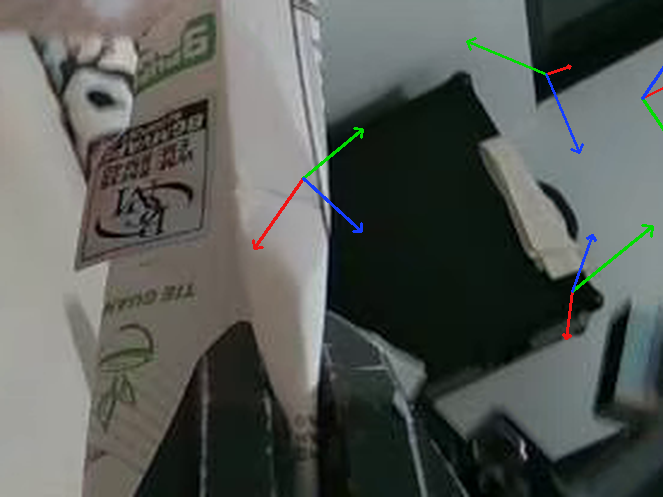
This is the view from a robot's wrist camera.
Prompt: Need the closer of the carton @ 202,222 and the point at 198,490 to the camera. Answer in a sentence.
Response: It's the point at 198,490.

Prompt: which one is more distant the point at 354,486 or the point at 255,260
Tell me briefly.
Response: The point at 255,260, I'd say.

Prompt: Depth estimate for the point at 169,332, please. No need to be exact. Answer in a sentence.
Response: It's about 121 mm away.

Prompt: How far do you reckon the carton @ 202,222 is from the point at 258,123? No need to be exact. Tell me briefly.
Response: approx 15 mm

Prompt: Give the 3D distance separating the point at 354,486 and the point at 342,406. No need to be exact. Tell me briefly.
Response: Around 8 mm, point to point.

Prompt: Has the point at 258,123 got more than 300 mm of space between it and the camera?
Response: no

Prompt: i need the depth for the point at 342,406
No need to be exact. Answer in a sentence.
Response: I'd estimate 81 mm.

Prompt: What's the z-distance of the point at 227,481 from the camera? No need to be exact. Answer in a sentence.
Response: Its depth is about 74 mm.

